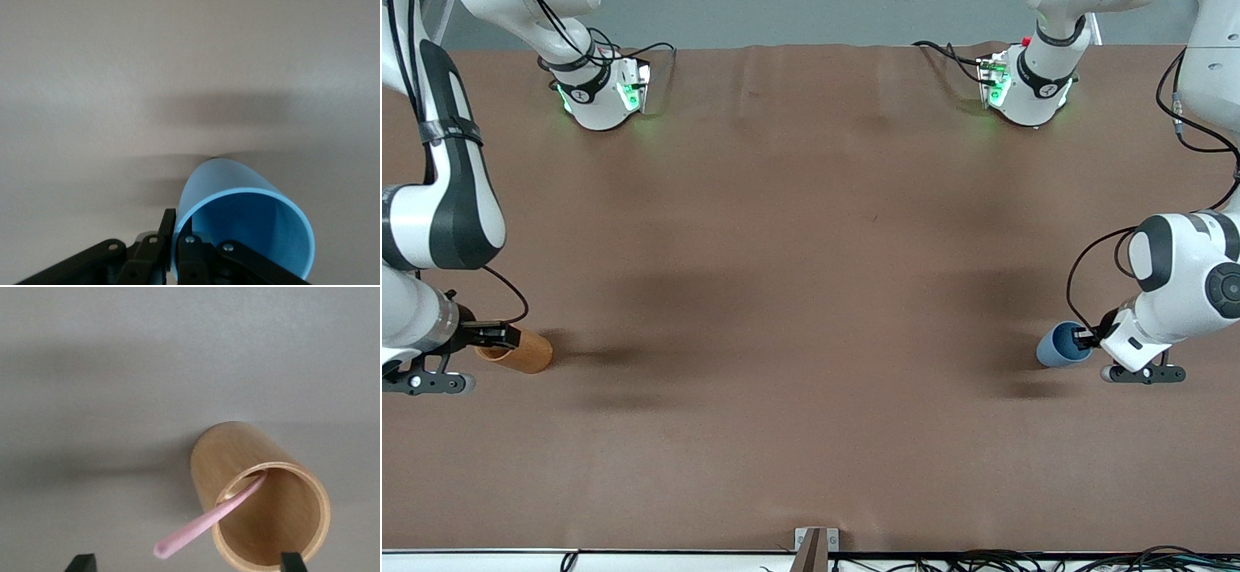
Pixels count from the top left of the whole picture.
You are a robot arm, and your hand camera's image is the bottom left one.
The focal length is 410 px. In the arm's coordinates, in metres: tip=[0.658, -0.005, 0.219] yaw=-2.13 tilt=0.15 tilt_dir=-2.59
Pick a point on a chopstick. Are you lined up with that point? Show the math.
Chopstick: pixel (208, 526)
Where the gripper would land: (169, 440)
Gap right in the picture ≈ 0.015 m
Gap up in the picture ≈ -0.012 m
Picture right, in the arm's axes = (cos(yaw), sin(yaw)) = (cos(-2.13), sin(-2.13)) = (-0.531, -0.848)
Picture up, in the arm's axes = (-sin(yaw), cos(yaw)) = (0.848, -0.531)
Move = gap right · picture right + gap up · picture up = 0.015 · (-0.531, -0.848) + (-0.012) · (0.848, -0.531) = (-0.018, -0.006) m
New position = tip + move = (0.658, -0.005) + (-0.018, -0.006) = (0.640, -0.011) m
Length of the move = √((-0.018)² + (-0.006)²) = 0.019 m
Lined up (within 0.02 m)? 0.019 < 0.02, so yes
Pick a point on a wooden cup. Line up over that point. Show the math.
Wooden cup: pixel (271, 506)
Where the gripper would land: (169, 440)
Gap right in the picture ≈ 0.082 m
Gap up in the picture ≈ -0.048 m
Picture right, in the arm's axes = (cos(yaw), sin(yaw)) = (cos(-2.13), sin(-2.13)) = (-0.531, -0.848)
Picture up, in the arm's axes = (-sin(yaw), cos(yaw)) = (0.848, -0.531)
Move = gap right · picture right + gap up · picture up = 0.082 · (-0.531, -0.848) + (-0.048) · (0.848, -0.531) = (-0.084, -0.044) m
New position = tip + move = (0.658, -0.005) + (-0.084, -0.044) = (0.574, -0.049) m
Length of the move = √((-0.084)² + (-0.044)²) = 0.095 m
Already lined up (within 0.02 m)? 0.095 ≥ 0.02, so no
